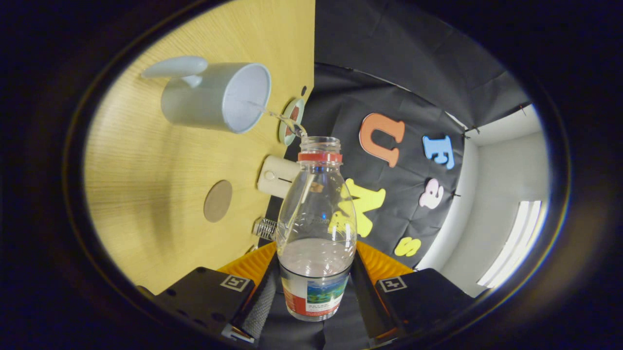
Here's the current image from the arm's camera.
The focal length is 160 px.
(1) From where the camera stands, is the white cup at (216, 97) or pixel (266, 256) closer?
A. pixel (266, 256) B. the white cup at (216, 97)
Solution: B. the white cup at (216, 97)
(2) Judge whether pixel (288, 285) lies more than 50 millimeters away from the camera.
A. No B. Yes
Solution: B. Yes
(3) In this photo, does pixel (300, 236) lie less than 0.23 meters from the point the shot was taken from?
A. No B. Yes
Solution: B. Yes
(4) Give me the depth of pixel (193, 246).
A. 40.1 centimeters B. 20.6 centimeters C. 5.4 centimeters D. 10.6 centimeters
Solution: B. 20.6 centimeters
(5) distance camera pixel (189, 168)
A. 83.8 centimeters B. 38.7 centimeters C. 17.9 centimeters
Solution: C. 17.9 centimeters
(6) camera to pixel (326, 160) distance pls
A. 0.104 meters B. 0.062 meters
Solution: A. 0.104 meters
